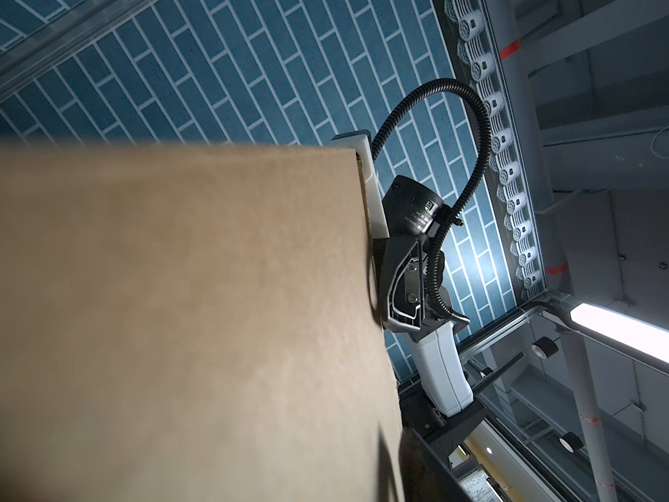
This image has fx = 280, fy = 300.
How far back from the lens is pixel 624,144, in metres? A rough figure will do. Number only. 2.11
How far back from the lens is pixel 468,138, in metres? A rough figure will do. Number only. 0.71
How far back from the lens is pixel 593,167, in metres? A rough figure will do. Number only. 2.35
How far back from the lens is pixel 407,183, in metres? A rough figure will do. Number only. 0.30
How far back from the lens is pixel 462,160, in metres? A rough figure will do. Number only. 0.72
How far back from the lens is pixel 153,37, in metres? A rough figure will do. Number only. 0.52
